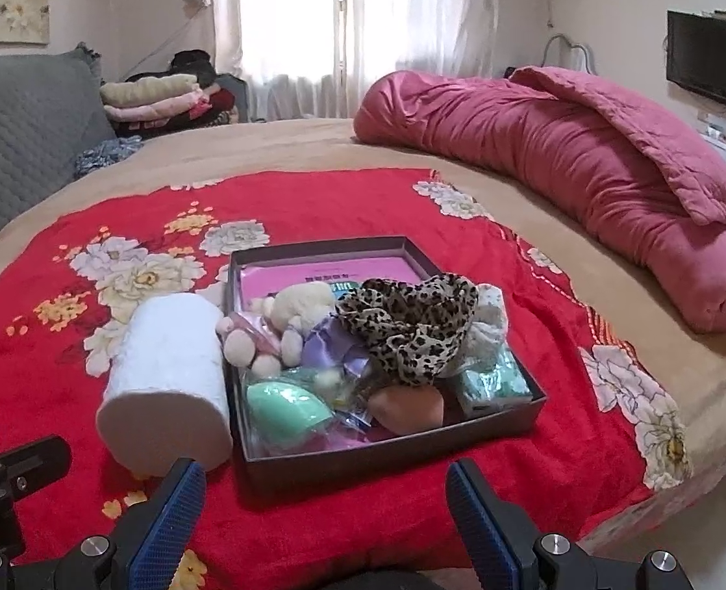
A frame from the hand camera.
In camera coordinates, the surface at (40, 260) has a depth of 54.0 cm.
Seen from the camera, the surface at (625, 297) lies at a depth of 50.0 cm.
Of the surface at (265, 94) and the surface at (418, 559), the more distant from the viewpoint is the surface at (265, 94).
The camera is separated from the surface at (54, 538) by 18.4 cm.
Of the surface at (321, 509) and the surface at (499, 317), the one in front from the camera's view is the surface at (321, 509).
